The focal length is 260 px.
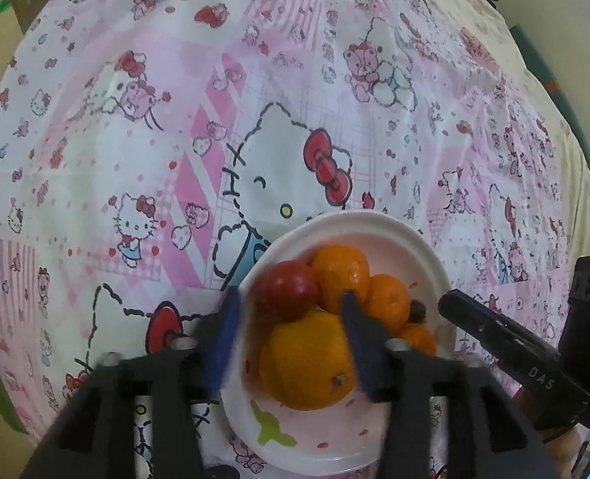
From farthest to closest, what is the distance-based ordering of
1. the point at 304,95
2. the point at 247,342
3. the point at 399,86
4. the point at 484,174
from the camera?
the point at 484,174 > the point at 399,86 > the point at 304,95 > the point at 247,342

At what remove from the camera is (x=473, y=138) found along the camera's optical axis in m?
0.279

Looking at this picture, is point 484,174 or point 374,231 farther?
point 484,174

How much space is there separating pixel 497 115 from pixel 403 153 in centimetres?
30.1

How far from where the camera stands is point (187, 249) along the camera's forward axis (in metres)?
0.133

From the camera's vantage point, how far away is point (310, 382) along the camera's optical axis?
11.4cm

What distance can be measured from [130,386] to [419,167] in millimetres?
261

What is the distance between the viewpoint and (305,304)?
0.437ft

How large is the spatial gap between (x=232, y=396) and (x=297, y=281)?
0.246 ft

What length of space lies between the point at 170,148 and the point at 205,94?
48 millimetres

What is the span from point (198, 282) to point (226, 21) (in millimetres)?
203

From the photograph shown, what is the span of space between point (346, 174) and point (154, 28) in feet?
0.624

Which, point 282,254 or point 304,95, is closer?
point 282,254

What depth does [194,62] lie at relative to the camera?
14.2 centimetres

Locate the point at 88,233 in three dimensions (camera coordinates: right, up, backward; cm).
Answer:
(-10.5, 0.2, -10.1)

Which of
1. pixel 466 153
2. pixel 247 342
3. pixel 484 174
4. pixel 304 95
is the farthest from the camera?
pixel 484 174

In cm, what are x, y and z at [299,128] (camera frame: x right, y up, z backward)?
(0.4, 8.2, -18.0)

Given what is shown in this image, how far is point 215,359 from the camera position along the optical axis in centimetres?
7.6

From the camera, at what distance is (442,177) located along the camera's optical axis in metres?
0.233

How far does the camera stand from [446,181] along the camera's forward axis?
0.762 feet

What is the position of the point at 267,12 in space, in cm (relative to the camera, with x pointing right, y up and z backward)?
(-2.4, 20.9, -17.0)

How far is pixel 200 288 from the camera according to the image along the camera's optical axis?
13.6 centimetres
